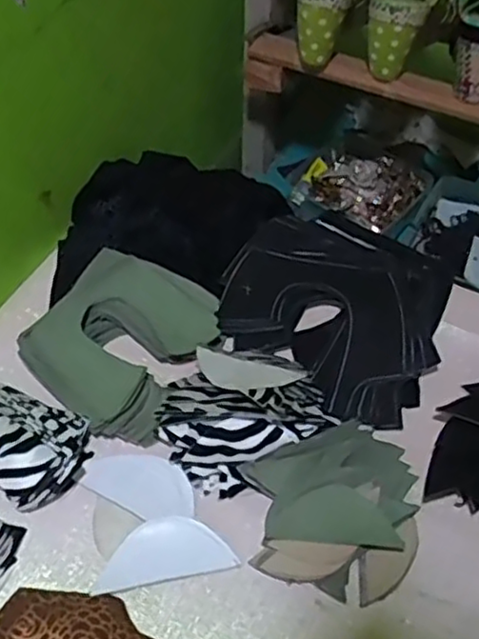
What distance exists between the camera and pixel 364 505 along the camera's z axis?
541 millimetres

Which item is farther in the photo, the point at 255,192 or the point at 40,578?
the point at 255,192

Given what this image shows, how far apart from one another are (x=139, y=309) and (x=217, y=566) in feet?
0.834

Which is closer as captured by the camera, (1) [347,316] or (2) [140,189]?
(1) [347,316]

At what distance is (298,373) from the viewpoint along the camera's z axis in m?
0.597

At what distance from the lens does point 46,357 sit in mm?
630

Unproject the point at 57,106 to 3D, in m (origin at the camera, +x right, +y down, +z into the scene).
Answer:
(-0.176, -0.206, 0.665)

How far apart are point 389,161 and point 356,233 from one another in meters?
0.270

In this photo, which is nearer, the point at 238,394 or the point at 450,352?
the point at 238,394

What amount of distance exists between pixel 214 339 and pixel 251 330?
4.1 centimetres

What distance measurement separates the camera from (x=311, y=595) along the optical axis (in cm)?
53.0

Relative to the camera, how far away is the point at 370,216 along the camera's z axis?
91.7 centimetres

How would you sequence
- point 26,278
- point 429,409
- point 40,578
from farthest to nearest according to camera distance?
1. point 26,278
2. point 429,409
3. point 40,578

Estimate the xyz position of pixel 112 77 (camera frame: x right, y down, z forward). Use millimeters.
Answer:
(-143, -274, 778)

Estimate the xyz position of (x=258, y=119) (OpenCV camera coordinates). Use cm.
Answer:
(2.9, -30.3, 103.5)

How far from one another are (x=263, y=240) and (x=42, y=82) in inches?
10.34

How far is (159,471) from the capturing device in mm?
591

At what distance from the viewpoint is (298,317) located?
0.705m

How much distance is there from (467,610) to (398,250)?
1.172ft

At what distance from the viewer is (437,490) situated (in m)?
0.579

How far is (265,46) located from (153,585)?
2.058 ft

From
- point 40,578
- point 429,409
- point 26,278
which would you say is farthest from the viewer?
point 26,278

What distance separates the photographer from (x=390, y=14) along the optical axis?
0.712m
